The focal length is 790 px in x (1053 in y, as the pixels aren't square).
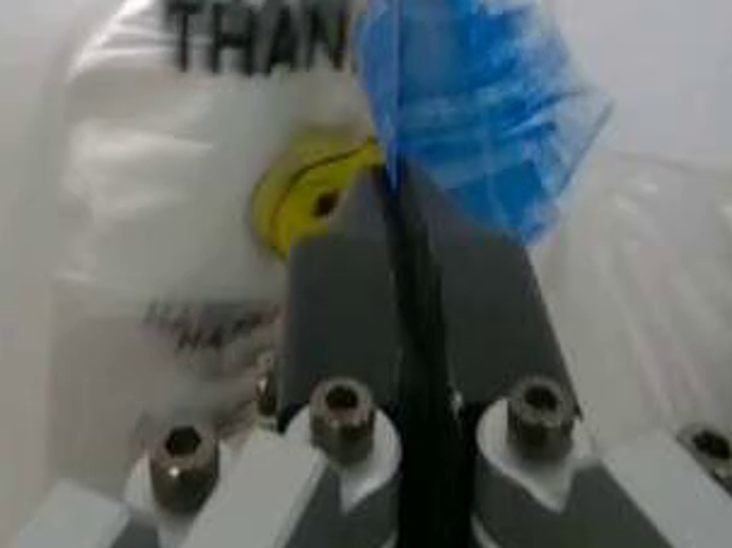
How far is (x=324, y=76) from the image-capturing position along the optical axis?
1.404 feet

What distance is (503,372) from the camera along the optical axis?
0.098 metres

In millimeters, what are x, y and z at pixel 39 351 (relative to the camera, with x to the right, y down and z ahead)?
(-197, 35, 468)

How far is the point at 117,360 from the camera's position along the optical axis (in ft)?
1.415

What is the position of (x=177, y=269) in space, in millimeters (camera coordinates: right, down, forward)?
(-103, -2, 425)

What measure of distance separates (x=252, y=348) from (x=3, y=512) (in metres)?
0.193

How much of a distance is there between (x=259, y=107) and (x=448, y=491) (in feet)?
1.096

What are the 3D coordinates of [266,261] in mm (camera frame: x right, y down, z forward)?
(-57, -6, 448)

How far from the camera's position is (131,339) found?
0.429 m

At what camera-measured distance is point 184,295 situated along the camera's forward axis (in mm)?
431

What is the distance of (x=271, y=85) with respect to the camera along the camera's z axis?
0.412 m

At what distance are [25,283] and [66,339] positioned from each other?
0.051 metres

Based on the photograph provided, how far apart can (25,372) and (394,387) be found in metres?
0.431

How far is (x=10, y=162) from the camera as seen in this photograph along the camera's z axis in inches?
16.51

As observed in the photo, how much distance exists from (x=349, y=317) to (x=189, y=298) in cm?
33.9

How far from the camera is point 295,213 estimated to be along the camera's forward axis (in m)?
0.449

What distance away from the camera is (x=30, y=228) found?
43.7 centimetres
